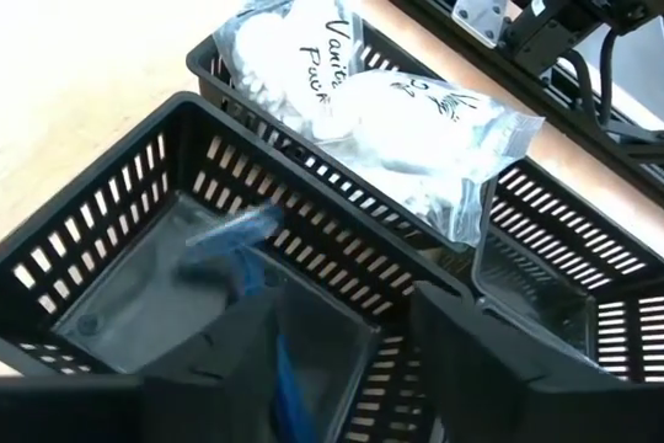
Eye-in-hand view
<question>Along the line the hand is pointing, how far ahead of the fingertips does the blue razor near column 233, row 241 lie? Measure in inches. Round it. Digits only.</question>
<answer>3</answer>
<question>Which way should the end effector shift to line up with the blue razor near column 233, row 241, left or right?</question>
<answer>left</answer>
